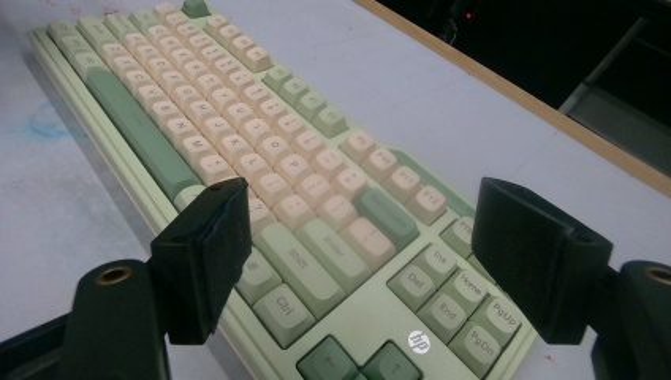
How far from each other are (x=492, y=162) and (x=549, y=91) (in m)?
1.472

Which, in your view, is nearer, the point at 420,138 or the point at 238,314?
the point at 238,314

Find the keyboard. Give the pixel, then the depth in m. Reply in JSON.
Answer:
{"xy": [261, 143], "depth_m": 0.208}

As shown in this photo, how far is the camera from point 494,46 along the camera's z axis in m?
1.655

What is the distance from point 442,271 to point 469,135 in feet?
0.642

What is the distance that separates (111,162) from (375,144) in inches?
6.22

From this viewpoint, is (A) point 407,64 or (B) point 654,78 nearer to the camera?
(A) point 407,64

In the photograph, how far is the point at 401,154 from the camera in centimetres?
23.0

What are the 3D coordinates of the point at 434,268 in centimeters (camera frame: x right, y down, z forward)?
(4.9, 3.9, 17.0)

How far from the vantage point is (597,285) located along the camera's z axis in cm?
6.8

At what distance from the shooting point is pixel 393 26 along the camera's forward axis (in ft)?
1.646

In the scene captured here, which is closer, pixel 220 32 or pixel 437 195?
pixel 437 195

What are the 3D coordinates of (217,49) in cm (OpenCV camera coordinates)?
(-8.8, -10.6, 25.8)

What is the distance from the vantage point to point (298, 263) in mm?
159

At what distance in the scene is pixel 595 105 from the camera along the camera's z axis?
1.356 m

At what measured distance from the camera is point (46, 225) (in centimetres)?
17.5

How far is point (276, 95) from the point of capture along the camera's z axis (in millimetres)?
248

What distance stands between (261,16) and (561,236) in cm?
40.9
